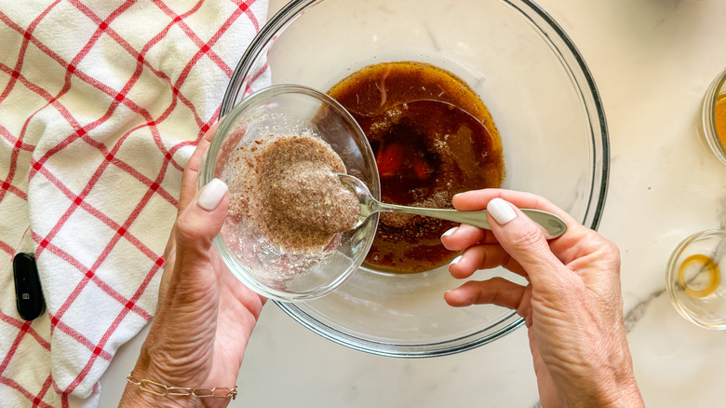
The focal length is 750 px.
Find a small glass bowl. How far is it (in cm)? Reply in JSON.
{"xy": [248, 236], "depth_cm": 43.5}
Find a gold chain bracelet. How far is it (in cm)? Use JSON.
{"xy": [181, 389], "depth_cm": 42.3}
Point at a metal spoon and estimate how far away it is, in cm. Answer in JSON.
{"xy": [450, 215], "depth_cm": 44.4}
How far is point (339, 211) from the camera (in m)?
0.440
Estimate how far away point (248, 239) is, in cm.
43.6
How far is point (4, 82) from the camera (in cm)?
51.2
